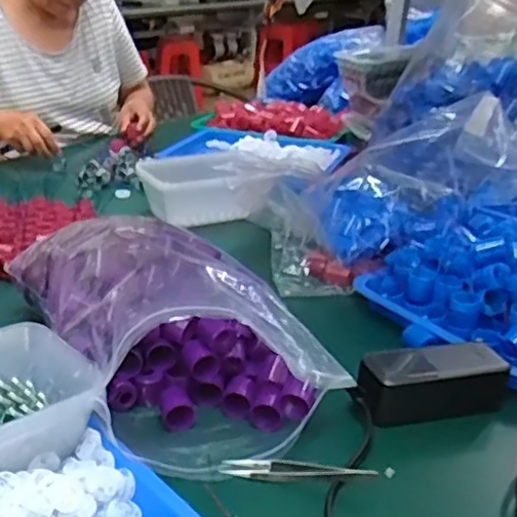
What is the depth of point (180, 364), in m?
0.606
